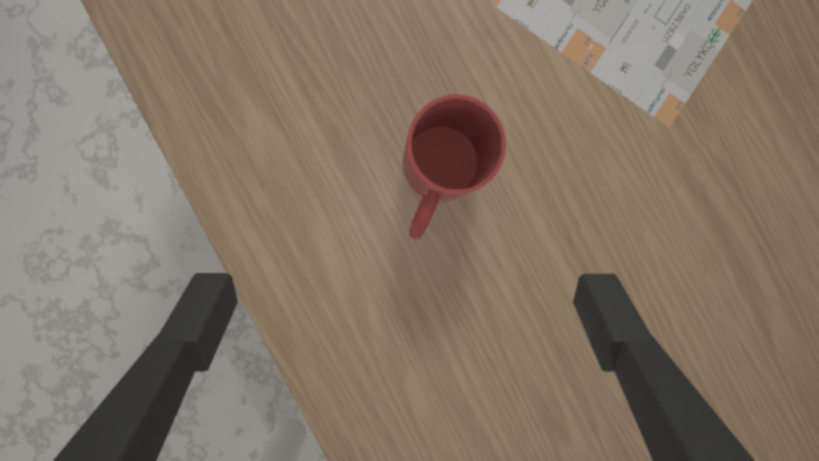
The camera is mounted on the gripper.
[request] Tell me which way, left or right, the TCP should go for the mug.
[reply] Right.
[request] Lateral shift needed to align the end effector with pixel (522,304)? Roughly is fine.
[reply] 10 centimeters to the right.
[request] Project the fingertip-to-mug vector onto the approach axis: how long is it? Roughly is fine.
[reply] 30 centimeters.
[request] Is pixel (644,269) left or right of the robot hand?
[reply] Right.
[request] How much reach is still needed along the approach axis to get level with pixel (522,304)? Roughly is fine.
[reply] 23 centimeters.
